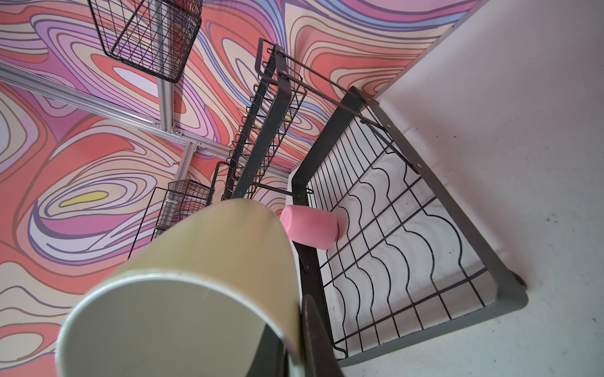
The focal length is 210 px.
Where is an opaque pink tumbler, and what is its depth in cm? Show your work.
Location: (309, 224)
Opposite edges: (304, 244), (313, 208)
Size in the image = √((313 − 304)² + (244 − 208)²) = 37 px
True size ≈ 7.0 cm
Distance from the camera = focal length × true size ÷ size in the image = 210 × 7.0 ÷ 37 = 39.7 cm
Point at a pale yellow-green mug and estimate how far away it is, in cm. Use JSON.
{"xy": [166, 334], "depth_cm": 10.5}
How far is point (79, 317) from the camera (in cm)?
7.0
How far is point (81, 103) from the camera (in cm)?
63.3
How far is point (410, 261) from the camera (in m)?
0.280
